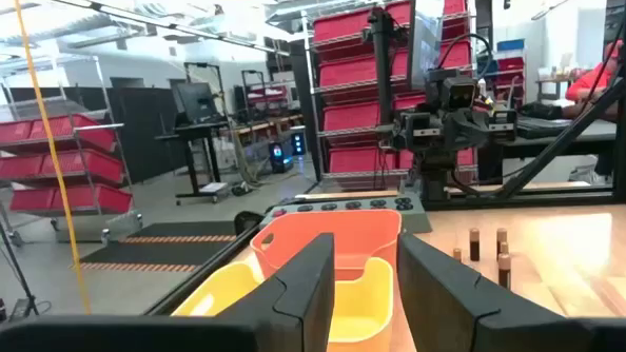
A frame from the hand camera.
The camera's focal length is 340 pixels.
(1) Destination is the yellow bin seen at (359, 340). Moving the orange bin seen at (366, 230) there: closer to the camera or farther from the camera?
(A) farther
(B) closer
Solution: (B) closer
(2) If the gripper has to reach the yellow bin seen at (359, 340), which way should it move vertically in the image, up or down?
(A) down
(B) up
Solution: (A) down
